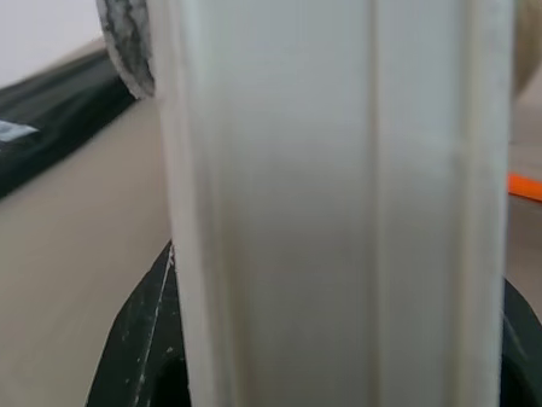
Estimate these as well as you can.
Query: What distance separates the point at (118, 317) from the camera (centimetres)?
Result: Its depth is about 7.1 centimetres.
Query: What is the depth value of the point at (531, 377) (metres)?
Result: Somewhere near 0.065 metres.
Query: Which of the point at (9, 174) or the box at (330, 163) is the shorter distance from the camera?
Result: Going with the box at (330, 163).
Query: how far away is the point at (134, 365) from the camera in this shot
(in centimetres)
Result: Depth: 6.3 centimetres.
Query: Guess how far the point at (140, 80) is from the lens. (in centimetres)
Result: Estimated at 6.6 centimetres.
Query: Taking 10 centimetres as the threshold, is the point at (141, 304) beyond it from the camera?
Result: no
